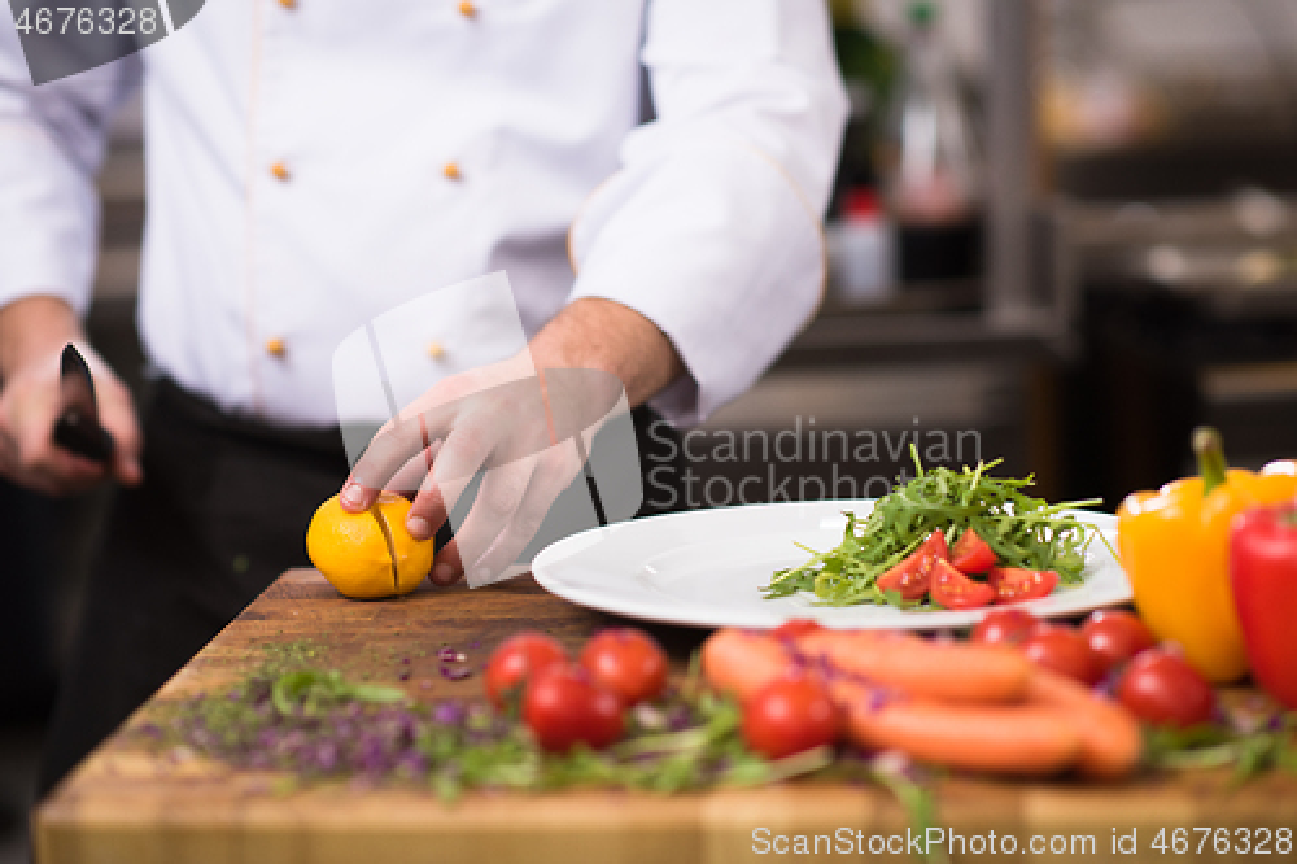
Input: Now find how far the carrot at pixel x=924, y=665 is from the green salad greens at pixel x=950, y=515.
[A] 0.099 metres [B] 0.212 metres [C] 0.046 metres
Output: B
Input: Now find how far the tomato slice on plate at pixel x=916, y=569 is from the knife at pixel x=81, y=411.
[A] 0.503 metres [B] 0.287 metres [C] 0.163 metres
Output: A
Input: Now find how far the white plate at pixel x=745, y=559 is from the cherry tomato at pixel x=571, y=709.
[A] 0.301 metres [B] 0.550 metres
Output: A
